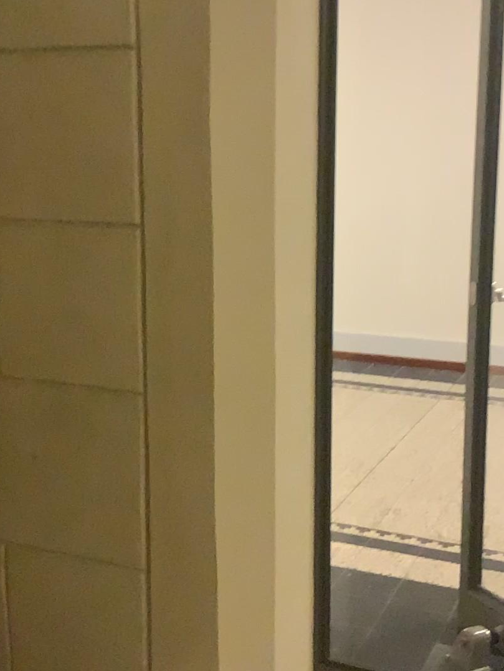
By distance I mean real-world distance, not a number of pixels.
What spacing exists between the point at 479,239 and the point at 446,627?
113 cm

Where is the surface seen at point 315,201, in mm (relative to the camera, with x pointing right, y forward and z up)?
(154, 2400, 324)

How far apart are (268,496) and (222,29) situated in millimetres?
1053

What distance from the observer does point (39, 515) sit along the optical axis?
244 cm

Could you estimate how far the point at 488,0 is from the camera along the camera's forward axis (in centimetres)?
270

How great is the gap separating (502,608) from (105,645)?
4.02 ft

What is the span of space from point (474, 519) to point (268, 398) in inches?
28.7

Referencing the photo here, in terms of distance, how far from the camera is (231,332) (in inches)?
86.7

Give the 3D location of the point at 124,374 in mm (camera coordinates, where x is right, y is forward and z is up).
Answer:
(-295, 2285, -90)

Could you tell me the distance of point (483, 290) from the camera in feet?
9.87

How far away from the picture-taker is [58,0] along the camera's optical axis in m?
2.18

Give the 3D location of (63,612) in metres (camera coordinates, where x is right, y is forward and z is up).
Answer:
(-0.47, 2.47, -0.68)

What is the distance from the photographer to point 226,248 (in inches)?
85.2

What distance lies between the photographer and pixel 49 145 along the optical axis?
7.39 ft

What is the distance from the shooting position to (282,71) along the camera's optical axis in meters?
2.23

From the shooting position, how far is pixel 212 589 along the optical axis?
2295 mm
